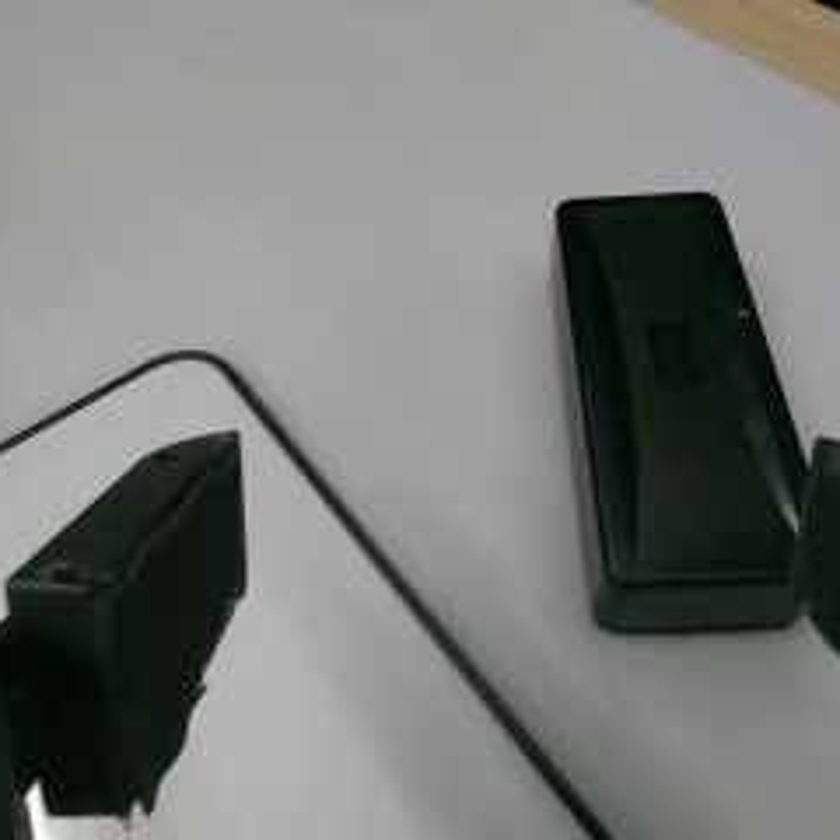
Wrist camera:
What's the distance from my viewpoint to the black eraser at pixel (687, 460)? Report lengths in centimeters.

17.2 cm

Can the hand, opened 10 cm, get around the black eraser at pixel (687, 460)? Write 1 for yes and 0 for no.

1

